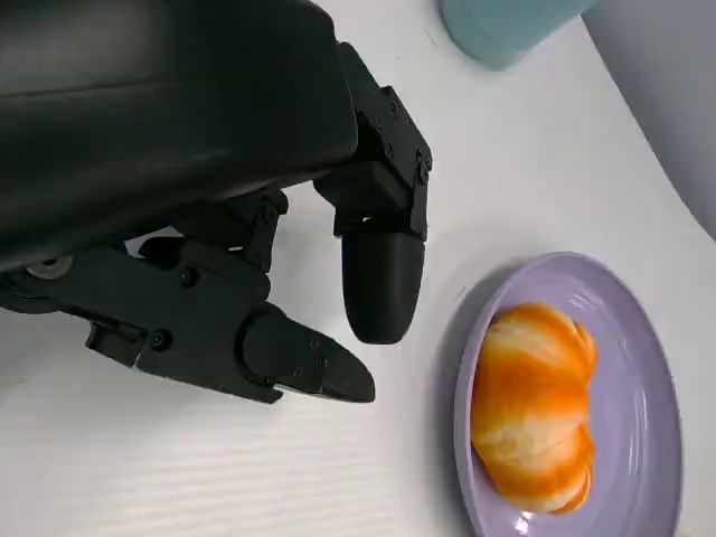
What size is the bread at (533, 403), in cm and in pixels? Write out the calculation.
Physical size: about 9.9 cm
Opposite edges: (531, 510), (536, 304)
Apparent size = sqrt((536 - 531)^2 + (510 - 304)^2) = 206 px
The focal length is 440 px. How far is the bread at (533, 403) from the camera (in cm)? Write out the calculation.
Distance = focal length * physical size / apparent size = 440 * 9.9 / 206 = 21.1 cm
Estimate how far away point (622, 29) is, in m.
0.385
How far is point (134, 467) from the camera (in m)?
0.151
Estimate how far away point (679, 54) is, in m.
0.368
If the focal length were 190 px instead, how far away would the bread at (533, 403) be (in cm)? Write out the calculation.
Distance = focal length * physical size / apparent size = 190 * 9.9 / 206 = 9.1 cm
